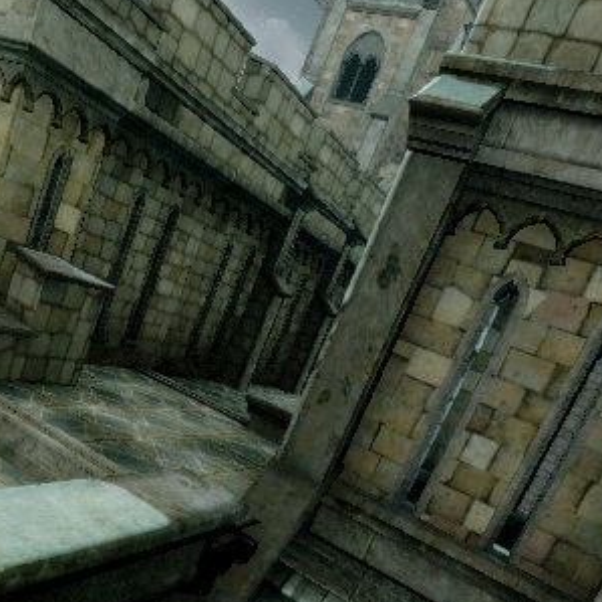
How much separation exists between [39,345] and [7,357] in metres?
0.52

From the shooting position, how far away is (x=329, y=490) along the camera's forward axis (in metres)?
6.80

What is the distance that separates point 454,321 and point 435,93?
2061mm

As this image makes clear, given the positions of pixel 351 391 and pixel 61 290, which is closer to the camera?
pixel 351 391

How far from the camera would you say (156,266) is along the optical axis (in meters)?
11.8

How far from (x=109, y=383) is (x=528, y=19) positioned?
6.91 metres

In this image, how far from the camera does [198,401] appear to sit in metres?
11.3

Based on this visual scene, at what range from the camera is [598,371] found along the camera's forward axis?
85.0 ft

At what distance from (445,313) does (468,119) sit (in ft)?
5.68

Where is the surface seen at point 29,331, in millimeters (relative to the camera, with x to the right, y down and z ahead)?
(-3390, 356, 7711)

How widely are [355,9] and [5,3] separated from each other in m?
26.5

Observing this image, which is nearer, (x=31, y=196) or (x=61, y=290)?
(x=61, y=290)

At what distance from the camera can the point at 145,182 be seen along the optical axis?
10797 mm

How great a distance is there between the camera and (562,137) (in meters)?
6.59

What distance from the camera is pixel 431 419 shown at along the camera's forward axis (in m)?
6.74

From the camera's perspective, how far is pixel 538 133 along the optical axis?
6668 millimetres

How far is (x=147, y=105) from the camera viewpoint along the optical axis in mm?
9998

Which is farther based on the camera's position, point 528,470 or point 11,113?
point 11,113

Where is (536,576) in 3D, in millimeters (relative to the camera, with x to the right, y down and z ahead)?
(2208, 2626, 6168)

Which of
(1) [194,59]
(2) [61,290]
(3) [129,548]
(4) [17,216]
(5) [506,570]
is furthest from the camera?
(1) [194,59]

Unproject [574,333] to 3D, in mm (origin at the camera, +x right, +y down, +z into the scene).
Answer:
(2419, 371, 6457)

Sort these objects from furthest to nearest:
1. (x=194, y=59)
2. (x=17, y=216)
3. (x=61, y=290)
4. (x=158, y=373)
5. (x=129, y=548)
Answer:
(x=158, y=373), (x=194, y=59), (x=17, y=216), (x=61, y=290), (x=129, y=548)

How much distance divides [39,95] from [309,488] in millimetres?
5915
